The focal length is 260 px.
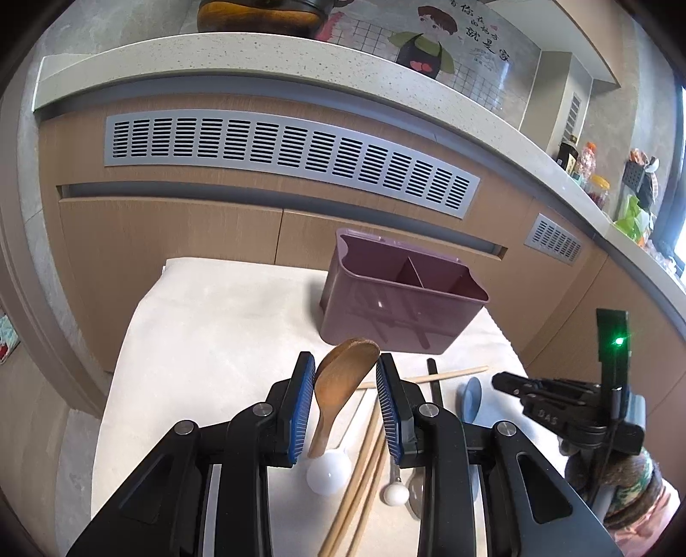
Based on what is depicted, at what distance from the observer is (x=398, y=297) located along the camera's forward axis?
0.260 meters

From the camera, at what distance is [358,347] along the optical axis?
0.124 metres

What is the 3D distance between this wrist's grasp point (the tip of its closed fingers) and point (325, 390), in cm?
1.9

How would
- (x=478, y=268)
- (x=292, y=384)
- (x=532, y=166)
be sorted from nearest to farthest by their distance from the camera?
(x=292, y=384)
(x=532, y=166)
(x=478, y=268)

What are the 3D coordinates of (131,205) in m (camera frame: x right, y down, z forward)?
(-0.324, -0.130, 0.290)

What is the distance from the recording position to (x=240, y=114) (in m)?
0.260

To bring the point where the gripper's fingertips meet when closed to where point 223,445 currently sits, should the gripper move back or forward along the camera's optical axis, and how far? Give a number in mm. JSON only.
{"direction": "back", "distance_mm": 67}

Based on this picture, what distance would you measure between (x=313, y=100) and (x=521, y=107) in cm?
109.1

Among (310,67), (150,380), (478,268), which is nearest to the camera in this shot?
(150,380)

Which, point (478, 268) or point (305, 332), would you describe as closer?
point (305, 332)

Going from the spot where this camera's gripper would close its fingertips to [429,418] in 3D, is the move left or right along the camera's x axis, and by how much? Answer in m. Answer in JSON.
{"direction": "right", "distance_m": 0.027}

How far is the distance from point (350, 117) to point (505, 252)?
0.407 m

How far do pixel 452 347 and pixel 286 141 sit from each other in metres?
0.367

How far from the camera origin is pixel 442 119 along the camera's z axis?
0.282 meters

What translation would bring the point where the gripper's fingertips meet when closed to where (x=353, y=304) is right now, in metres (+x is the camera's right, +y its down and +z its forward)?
(0.010, -0.020, 0.132)

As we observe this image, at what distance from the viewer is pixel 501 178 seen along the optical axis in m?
0.371

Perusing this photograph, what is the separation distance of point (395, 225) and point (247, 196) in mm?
233

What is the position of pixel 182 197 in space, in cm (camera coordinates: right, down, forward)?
(-23.7, -13.6, 31.8)

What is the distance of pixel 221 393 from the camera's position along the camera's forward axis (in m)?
0.216

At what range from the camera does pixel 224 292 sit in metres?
0.323

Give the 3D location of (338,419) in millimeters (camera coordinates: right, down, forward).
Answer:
(-5, 124, 232)

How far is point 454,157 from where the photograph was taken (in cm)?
34.2

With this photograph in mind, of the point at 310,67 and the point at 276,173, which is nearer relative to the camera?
the point at 310,67

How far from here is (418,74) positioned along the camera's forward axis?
0.785ft

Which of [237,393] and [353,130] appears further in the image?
[353,130]

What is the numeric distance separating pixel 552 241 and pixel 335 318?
0.571m

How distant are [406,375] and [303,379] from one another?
0.232 m
